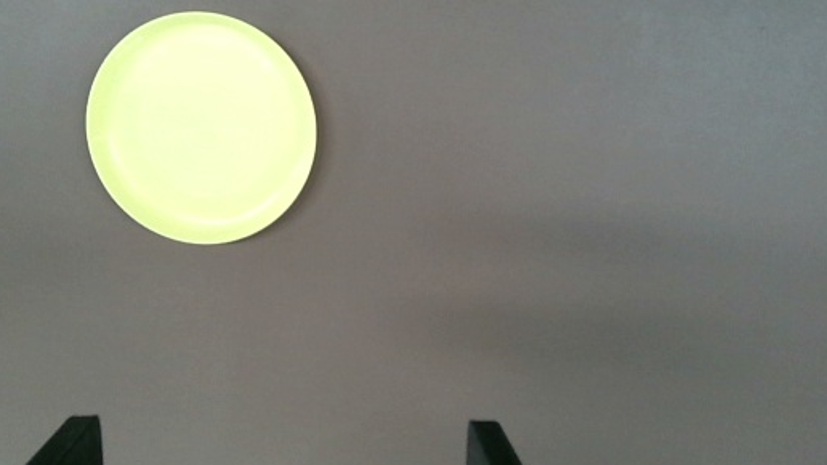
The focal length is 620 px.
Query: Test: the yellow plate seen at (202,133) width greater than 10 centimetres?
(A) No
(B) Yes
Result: B
